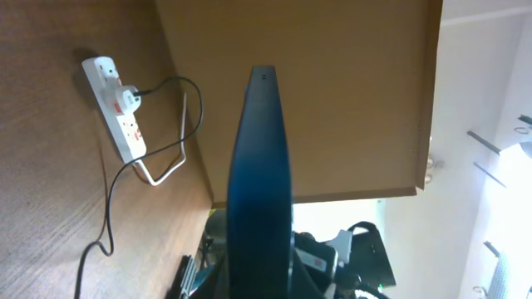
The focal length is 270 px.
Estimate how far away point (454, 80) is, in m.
2.385
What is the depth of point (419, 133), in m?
0.899
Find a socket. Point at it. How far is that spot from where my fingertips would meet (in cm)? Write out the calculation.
Where the fingertips would meet: at (263, 245), depth ≈ 9.5 cm
Socket: at (98, 66), depth ≈ 47.1 cm
Ahead = object depth − fingertip depth = 47.1 − 9.5 = 37.6 cm
Right of the fingertips ≈ -29.5 cm
Down from the fingertips ≈ -18.2 cm
Straight-line distance = √(ahead² + right² + down²) = √(37.6² + (-29.5)² + (-18.2)²) = 51.1 cm
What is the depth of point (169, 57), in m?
0.839
